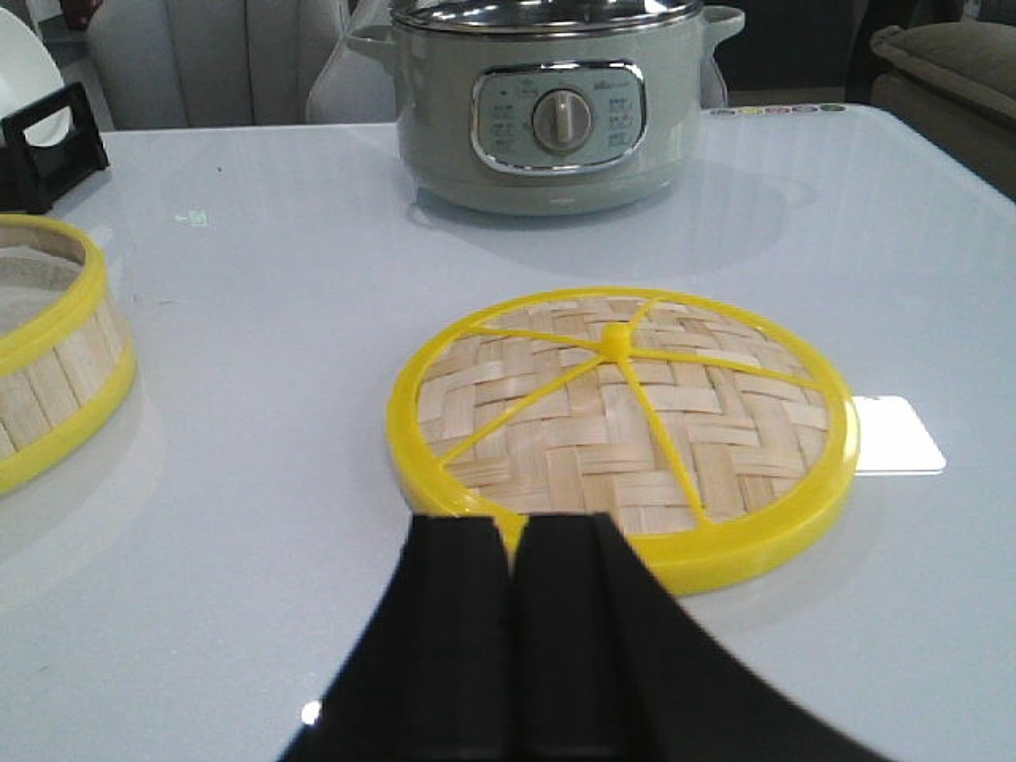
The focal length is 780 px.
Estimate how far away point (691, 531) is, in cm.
30.5
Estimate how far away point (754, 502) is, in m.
0.316
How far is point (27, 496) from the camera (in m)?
0.370
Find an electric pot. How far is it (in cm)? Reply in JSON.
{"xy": [545, 107], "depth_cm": 53.4}
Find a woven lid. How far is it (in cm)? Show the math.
Position in the image: (672, 413)
Edge pixels: (408, 366), (845, 489)
Span in pixels = sqrt((845 - 408)**2 + (489 - 366)**2) = 454 px
Real span ~ 21.5 cm
Distance from the camera = focal length * real span / span in pixels = 780 * 21.5 / 454 = 36.9 cm
